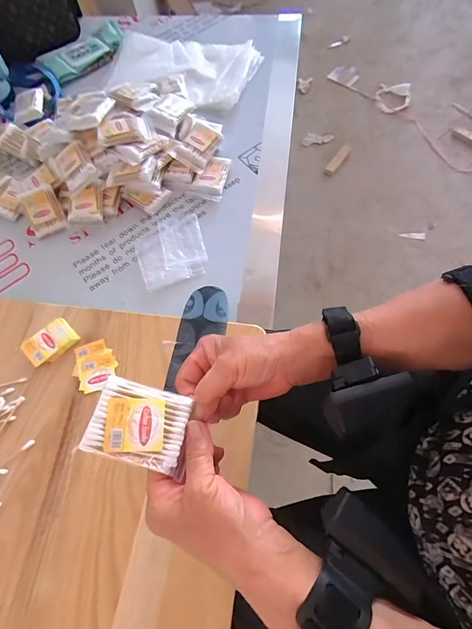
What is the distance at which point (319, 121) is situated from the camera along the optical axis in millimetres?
1288

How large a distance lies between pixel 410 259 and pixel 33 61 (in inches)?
42.95

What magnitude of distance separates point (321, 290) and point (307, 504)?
71.9 cm

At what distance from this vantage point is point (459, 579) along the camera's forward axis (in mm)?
259

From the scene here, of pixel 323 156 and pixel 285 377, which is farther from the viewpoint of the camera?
pixel 323 156

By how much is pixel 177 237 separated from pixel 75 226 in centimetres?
17.8

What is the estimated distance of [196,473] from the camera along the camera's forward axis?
248 millimetres

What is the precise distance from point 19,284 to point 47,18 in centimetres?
62.0

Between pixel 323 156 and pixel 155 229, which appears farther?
pixel 323 156

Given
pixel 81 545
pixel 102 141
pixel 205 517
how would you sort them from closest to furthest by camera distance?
pixel 205 517 < pixel 81 545 < pixel 102 141

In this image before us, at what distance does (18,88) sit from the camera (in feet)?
2.378

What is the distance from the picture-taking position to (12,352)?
440 mm

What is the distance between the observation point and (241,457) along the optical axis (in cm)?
44.1

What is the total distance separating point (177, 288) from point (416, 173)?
105.1cm

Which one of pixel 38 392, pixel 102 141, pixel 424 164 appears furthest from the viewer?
pixel 424 164

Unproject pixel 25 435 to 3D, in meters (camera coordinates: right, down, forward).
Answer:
(-0.244, 0.140, 0.394)

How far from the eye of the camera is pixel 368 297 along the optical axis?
98.4 centimetres

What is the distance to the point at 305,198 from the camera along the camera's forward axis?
3.734 feet

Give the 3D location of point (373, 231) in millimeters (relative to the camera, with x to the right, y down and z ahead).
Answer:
(429, -261, 1057)

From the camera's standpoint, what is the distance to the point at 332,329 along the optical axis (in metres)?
0.283

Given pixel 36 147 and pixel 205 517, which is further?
pixel 36 147

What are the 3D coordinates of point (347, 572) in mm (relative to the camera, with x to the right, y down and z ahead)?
(74, 171, 226)

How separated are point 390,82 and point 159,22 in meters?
0.940
